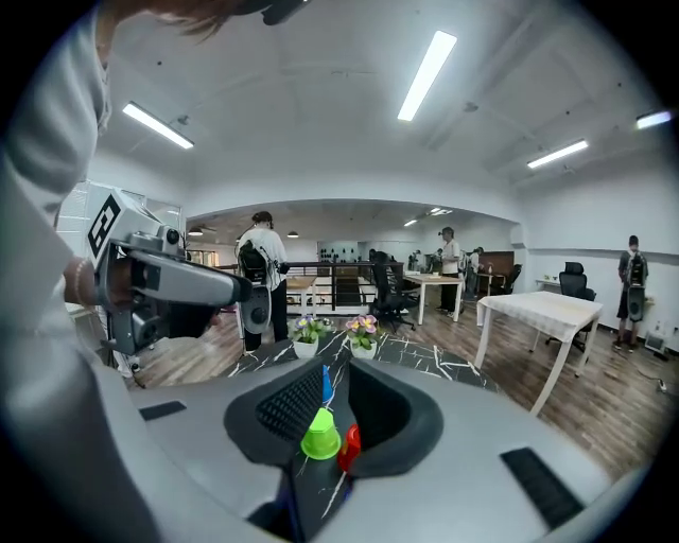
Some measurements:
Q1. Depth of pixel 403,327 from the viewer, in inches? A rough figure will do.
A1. The camera is 91 inches from pixel 403,327.

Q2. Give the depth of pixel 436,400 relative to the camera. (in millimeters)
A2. The depth is 51 millimeters.

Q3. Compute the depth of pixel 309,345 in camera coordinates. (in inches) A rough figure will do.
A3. Estimated at 19 inches.

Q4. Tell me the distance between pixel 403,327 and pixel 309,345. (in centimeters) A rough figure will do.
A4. That's roughly 220 centimeters.

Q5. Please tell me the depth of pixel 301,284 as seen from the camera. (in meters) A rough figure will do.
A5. 2.00 meters.

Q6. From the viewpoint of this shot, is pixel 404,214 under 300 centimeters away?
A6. No

